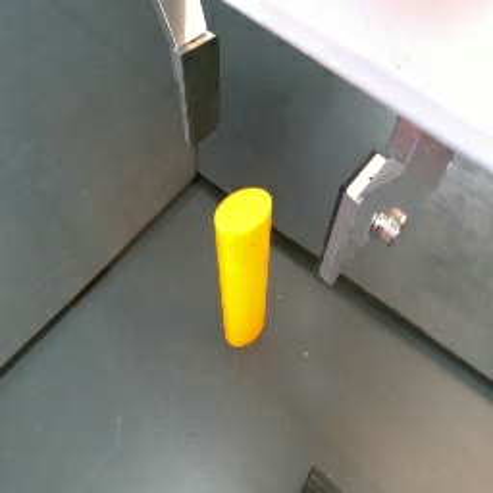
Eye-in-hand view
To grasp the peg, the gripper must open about 32 millimeters.
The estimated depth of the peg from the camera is 176 millimeters.
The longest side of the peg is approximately 100 millimeters.
